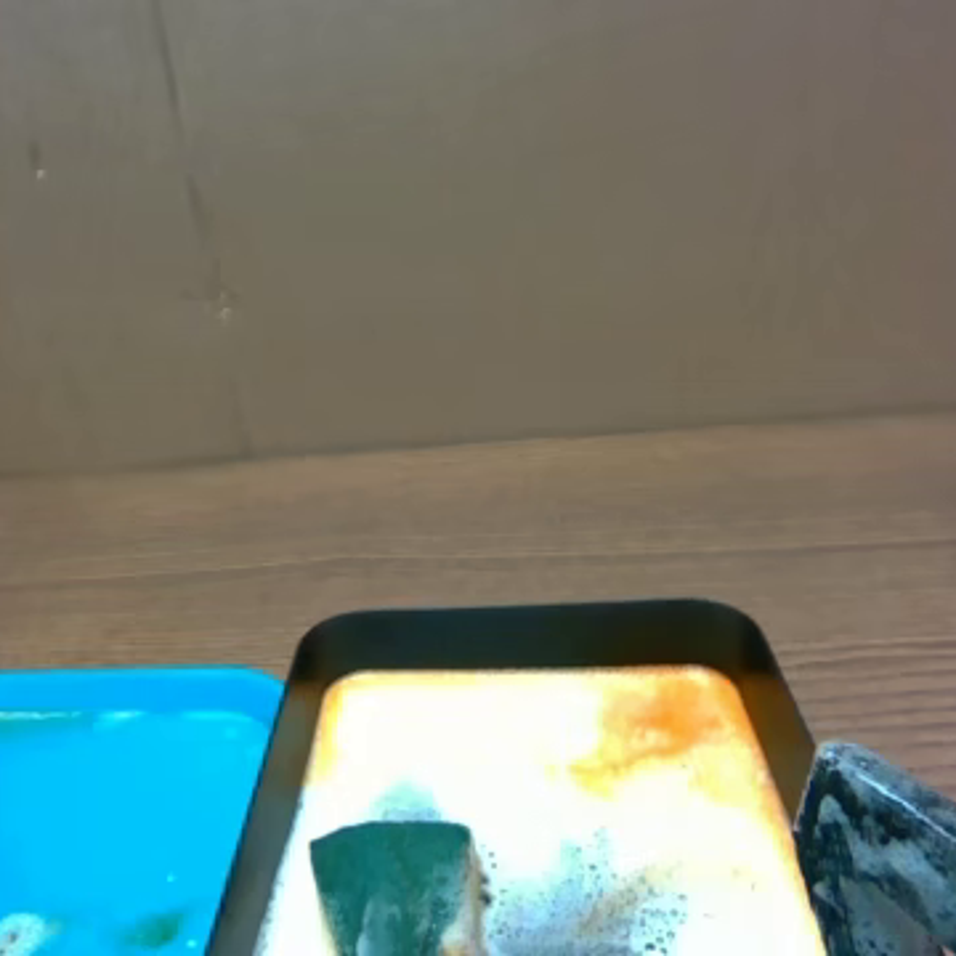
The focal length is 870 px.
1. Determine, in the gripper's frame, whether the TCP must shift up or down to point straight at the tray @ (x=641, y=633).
down
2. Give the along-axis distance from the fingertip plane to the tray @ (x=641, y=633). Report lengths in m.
0.234
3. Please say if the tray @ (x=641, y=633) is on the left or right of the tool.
right
